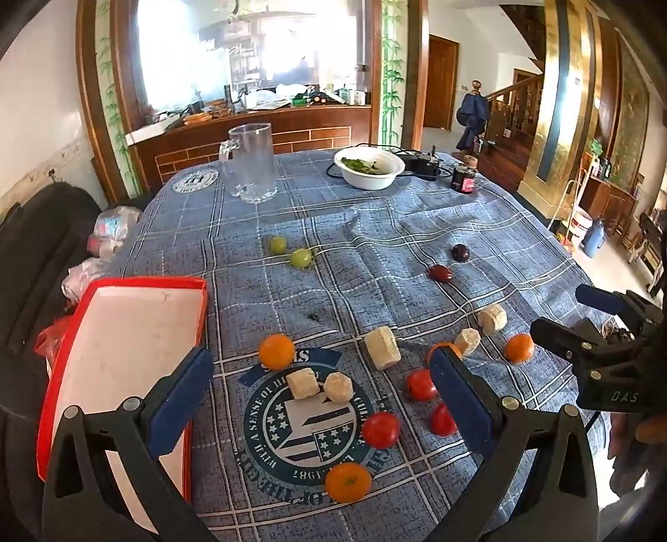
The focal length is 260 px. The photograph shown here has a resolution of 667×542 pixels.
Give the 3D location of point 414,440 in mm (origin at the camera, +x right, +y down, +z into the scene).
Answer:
(83, 147, 181)

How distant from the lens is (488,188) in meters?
0.524

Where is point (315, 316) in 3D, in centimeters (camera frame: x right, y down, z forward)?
(-0.6, 4.8, 29.1)

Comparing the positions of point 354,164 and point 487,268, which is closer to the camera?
point 487,268

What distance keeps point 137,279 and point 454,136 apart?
530.2 centimetres

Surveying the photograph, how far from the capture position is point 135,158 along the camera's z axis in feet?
3.210

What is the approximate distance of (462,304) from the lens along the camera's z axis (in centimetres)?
29.0

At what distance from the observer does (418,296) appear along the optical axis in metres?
0.295

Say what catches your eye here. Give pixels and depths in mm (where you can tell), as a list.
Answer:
- dark sofa [42, 259]
- red-rimmed white tray [125, 334]: 254 mm
- clear glass mug [250, 163]
- blue plaid tablecloth [375, 234]: 399 mm
- small dark jar [464, 177]: 509 mm

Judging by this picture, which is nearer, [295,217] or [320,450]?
[320,450]

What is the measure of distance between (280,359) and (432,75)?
5.543 metres

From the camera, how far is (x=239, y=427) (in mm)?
197

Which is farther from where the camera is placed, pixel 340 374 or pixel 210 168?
pixel 210 168

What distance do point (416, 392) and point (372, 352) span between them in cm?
5.9

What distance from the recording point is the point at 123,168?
109.4 cm

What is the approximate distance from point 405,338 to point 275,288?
0.165 meters

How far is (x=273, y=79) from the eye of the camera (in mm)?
1056

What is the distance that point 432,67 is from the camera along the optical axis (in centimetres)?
338.0
